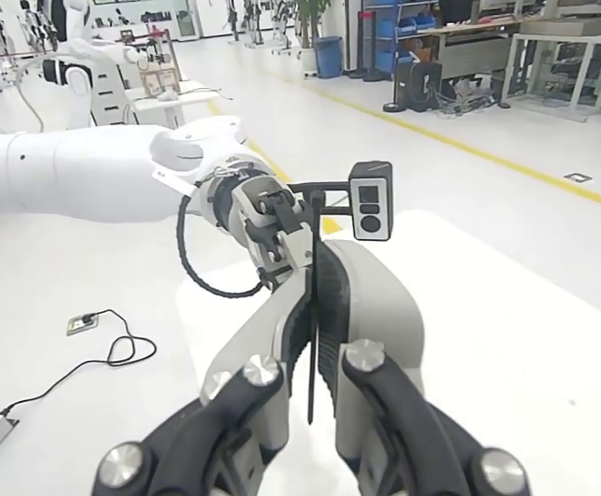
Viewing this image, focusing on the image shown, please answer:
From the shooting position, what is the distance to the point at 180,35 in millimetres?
6564

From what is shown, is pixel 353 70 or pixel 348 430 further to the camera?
pixel 353 70

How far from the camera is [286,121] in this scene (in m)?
4.064

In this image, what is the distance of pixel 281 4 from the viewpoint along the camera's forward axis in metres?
6.041

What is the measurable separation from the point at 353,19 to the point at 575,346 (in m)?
5.497

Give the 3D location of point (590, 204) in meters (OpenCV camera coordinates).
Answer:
(1.660, -0.241, 2.118)

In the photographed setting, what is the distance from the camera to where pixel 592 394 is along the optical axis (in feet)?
1.489

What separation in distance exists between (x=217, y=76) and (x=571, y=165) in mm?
4842

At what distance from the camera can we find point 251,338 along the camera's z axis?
0.316ft

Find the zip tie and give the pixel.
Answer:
[314, 320]

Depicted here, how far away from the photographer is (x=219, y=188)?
33.3 cm

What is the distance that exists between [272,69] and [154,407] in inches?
232.59

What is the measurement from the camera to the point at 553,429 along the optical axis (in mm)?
422

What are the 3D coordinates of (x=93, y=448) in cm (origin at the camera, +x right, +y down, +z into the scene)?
(-64.2, 62.9, 116.4)

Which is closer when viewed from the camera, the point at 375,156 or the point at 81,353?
the point at 81,353

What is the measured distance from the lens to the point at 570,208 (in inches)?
82.97

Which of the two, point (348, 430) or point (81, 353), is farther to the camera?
point (81, 353)

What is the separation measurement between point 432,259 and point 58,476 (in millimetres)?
1222
